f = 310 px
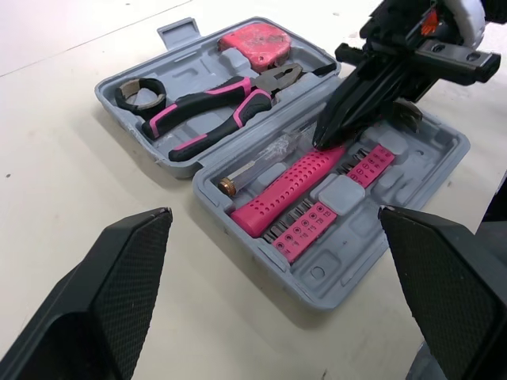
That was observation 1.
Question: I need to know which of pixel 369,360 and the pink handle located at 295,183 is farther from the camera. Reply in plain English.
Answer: Comparing pixel 369,360 with the pink handle located at 295,183, the object at greater depth is the pink handle located at 295,183.

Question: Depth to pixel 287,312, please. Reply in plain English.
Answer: The camera sees pixel 287,312 at a depth of 0.176 m.

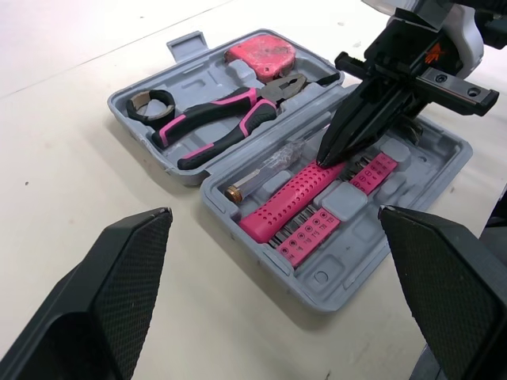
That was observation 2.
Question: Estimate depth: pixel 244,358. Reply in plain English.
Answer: The camera is separated from pixel 244,358 by 0.169 m.

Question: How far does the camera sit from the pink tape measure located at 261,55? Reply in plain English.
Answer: Along the camera's viewing axis, the pink tape measure located at 261,55 is 0.308 m out.

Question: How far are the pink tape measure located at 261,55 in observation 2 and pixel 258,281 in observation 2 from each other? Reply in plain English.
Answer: The pink tape measure located at 261,55 in observation 2 and pixel 258,281 in observation 2 sit about 0.220 m from each other.

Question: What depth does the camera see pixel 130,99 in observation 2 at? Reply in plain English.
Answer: Pixel 130,99 in observation 2 lies at roughly 0.271 m from the camera.

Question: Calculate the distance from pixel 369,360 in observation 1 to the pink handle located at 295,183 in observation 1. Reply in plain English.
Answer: A straight line from pixel 369,360 in observation 1 to the pink handle located at 295,183 in observation 1 would be 0.109 m long.

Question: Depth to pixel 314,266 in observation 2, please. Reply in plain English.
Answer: The estimated depth of pixel 314,266 in observation 2 from the camera is 0.191 m.

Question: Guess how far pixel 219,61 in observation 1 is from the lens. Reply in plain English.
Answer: The camera is separated from pixel 219,61 in observation 1 by 0.292 m.

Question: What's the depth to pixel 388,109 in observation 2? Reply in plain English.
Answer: The camera sees pixel 388,109 in observation 2 at a depth of 0.199 m.

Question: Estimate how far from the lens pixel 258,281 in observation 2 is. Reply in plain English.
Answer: Pixel 258,281 in observation 2 has a depth from the camera of 0.193 m.

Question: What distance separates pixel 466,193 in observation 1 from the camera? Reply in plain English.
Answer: The distance between the camera and pixel 466,193 in observation 1 comes out to 0.229 m.

